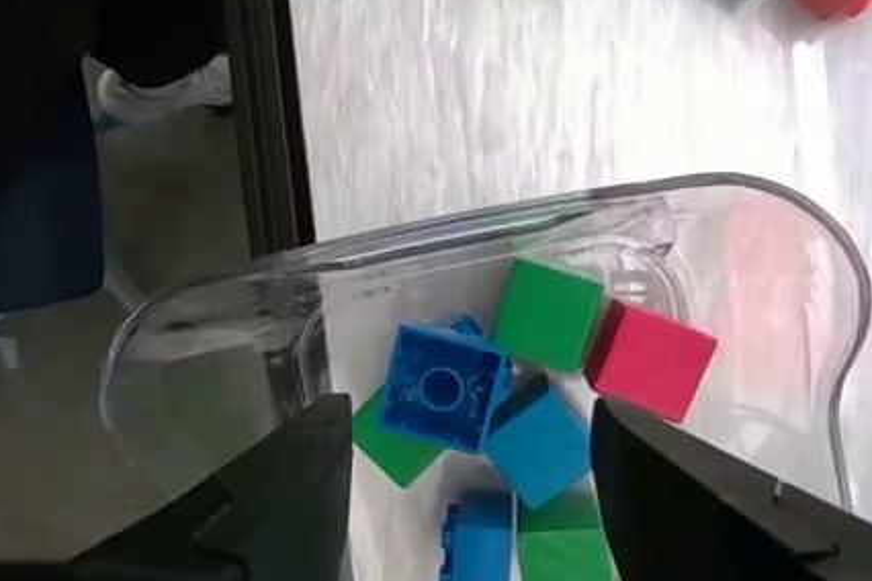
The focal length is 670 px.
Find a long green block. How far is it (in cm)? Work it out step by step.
Position in the image: (551, 301)
Opposite edges: (532, 363), (561, 271)
Span in pixels = √((561 - 532)² + (363 - 271)²) = 96 px
Physical span ≈ 3.0 cm
Depth = focal length · physical span / span in pixels = 670 · 3.0 / 96 = 20.9 cm
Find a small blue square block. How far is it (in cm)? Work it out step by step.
Position in the image: (480, 518)
Opposite edges: (445, 553), (511, 556)
Span in pixels = √((511 - 445)² + (556 - 553)²) = 66 px
Physical span ≈ 2.2 cm
Depth = focal length · physical span / span in pixels = 670 · 2.2 / 66 = 22.3 cm
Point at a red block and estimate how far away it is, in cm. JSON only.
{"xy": [651, 352], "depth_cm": 21.2}
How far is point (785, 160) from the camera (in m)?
0.226
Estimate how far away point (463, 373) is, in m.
0.199
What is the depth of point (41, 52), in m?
0.518
